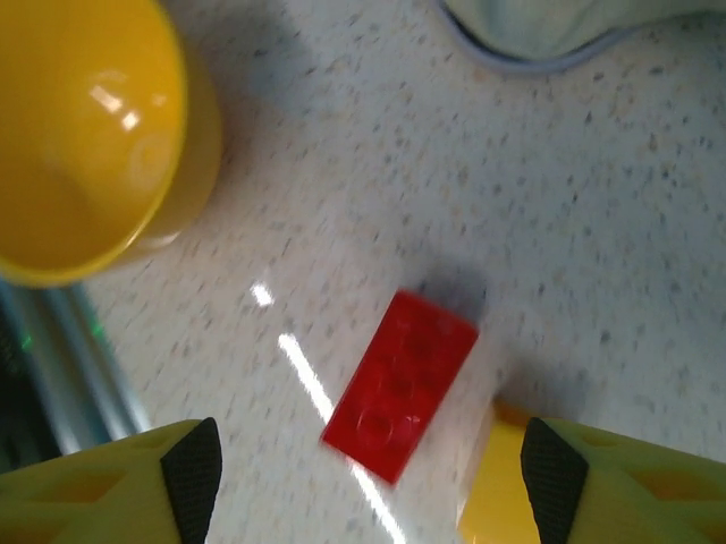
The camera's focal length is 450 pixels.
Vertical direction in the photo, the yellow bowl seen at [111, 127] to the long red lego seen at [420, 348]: down.
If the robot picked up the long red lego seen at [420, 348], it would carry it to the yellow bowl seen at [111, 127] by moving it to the left in the frame.
